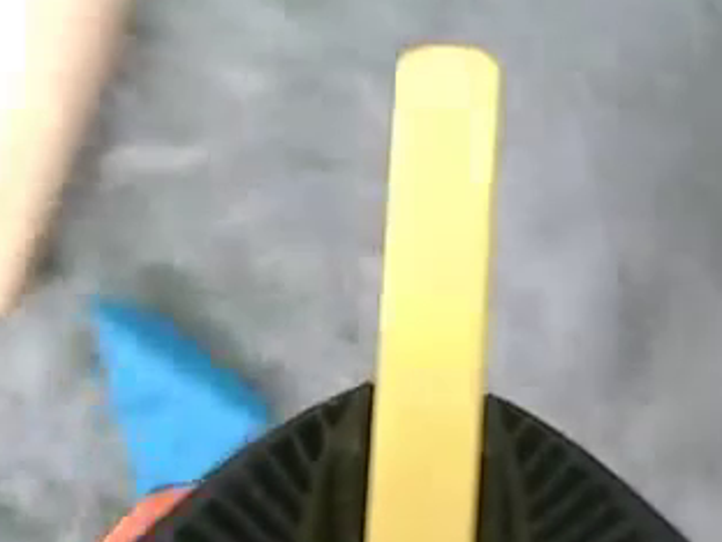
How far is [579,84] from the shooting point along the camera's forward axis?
169 millimetres

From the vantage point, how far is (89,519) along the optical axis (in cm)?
21.6

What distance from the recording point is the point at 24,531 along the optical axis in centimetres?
21.8

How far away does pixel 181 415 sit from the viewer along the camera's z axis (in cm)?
19.3

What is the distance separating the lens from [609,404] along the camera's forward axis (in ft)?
0.642

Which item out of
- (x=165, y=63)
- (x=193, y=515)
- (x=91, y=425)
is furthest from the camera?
(x=91, y=425)

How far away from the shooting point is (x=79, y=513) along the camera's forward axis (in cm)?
21.6

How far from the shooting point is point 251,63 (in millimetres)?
173

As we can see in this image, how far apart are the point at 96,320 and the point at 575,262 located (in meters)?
0.084

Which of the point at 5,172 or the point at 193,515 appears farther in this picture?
the point at 5,172

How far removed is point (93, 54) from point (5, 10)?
0.67 inches

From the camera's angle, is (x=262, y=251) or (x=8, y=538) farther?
(x=8, y=538)

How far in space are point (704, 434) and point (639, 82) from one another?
71 mm

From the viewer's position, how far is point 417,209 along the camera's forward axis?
107mm

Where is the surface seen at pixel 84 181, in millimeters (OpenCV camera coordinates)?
(-47, -15, 185)

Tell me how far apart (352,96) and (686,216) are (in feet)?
0.200

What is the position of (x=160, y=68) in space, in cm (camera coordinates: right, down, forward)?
(-3.3, -3.3, 17.5)

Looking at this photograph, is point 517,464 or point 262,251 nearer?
point 517,464

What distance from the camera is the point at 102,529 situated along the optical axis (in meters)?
0.217

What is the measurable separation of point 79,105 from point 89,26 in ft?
0.045

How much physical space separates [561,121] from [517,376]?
5.0cm

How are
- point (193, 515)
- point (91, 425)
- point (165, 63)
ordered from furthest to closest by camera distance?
point (91, 425)
point (165, 63)
point (193, 515)

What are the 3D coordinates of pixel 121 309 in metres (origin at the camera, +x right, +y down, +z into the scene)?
(-0.042, 0.007, 0.192)
